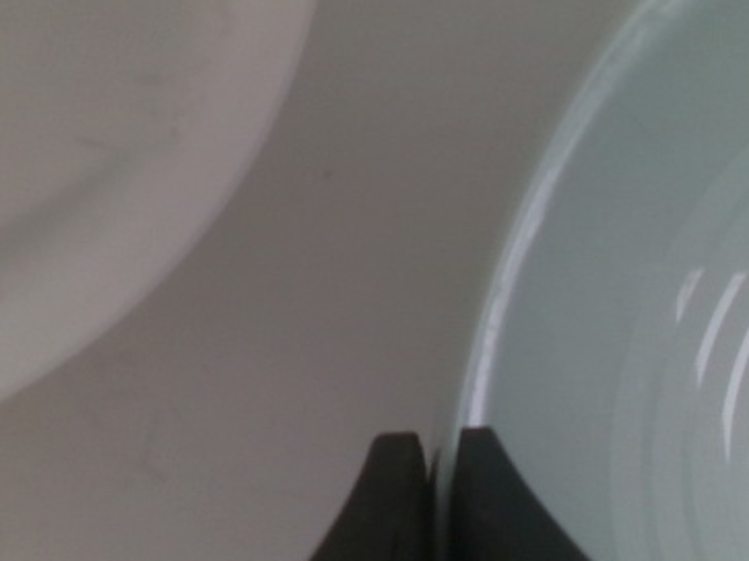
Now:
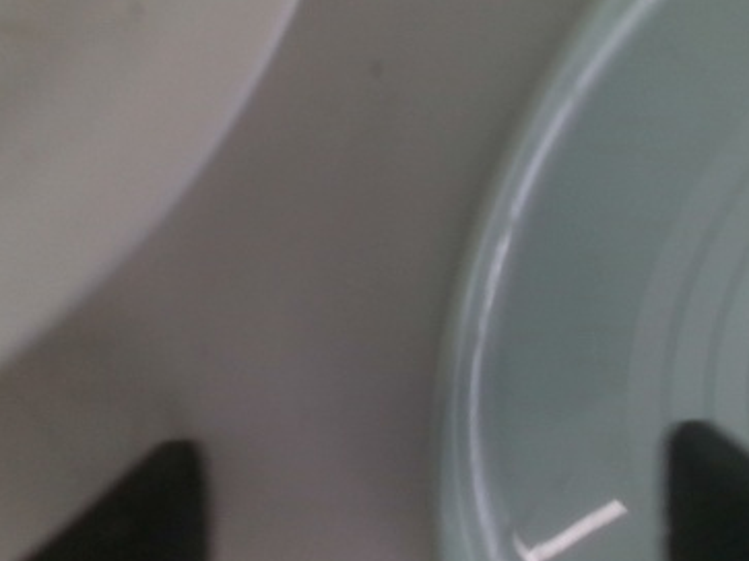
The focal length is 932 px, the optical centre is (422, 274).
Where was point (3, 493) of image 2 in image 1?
[61, 481]
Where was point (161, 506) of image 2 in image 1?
on the gripper
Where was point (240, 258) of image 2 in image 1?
[234, 321]
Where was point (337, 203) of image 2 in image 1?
[302, 285]
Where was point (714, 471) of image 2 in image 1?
on the gripper
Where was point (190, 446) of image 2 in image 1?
on the gripper
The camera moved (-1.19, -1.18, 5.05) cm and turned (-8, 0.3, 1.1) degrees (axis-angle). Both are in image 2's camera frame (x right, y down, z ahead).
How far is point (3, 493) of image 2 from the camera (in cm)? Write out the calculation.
Same point in image 1: (61, 481)
Lens distortion: small
With the camera's turn undone = (61, 481) rotated by (8, -0.3, -1.1) degrees = (66, 355)
Parallax in y = 355 − 493 = -138 px
Pixels from centre = 355 − 274 = 81 px
Depth = (focal length × move down − pixels from centre × move ahead) ÷ parallax = (932 × (-1.18) − 81 × 5.05) ÷ (-138) = (-1099.76 − 409.05) ÷ (-138) = -1508.81 ÷ (-138) = 10.9 cm
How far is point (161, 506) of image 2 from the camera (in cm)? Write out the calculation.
Same point in image 1: it moves with the camera, so can't triangulate
Depth ≈ 10.1 cm
